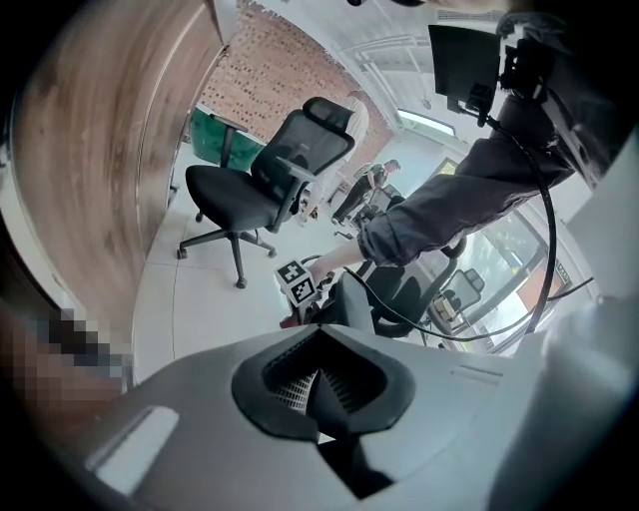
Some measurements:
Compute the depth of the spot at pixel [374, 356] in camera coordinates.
~0.06 meters

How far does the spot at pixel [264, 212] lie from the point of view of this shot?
~0.68 meters

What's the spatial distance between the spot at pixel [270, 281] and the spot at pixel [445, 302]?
~2.00 meters

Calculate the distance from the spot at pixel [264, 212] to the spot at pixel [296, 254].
~0.76 meters

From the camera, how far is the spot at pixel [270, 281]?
~1.00 meters

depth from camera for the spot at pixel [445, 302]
~1.48 meters

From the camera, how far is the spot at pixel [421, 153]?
~2.63 meters

